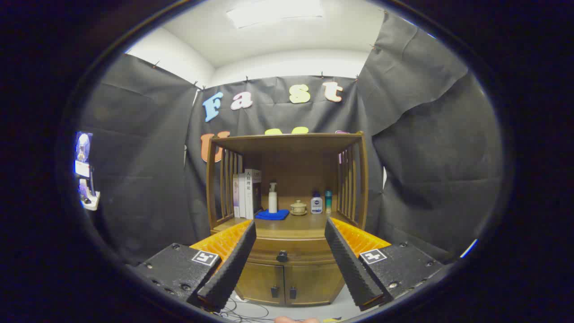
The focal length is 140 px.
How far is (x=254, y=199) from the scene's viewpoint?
0.65 metres

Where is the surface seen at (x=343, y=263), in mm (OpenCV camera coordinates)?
(40, 86, 77)

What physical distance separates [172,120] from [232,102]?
2.059ft

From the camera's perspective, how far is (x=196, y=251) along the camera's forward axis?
6.3 centimetres

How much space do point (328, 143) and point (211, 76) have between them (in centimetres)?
279.1

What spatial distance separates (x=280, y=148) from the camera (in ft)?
2.08

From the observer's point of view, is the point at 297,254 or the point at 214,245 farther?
the point at 297,254

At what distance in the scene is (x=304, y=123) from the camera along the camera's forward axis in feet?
3.73

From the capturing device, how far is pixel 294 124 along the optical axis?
1139 mm

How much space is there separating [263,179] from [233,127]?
0.68 m

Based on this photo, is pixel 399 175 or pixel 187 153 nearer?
pixel 399 175

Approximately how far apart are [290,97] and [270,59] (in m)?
1.45

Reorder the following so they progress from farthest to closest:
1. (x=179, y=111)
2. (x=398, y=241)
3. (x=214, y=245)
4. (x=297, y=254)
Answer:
(x=179, y=111) → (x=398, y=241) → (x=297, y=254) → (x=214, y=245)

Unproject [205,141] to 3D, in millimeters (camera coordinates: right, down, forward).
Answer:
(-764, -234, 1114)

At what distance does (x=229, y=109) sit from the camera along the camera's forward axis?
1179 mm

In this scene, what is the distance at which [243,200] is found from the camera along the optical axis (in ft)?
2.05

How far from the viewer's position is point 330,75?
1.27 metres

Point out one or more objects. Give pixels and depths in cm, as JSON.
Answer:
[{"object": "drawer", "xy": [282, 256], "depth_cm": 37.1}, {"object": "countertop", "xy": [293, 224], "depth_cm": 55.1}]
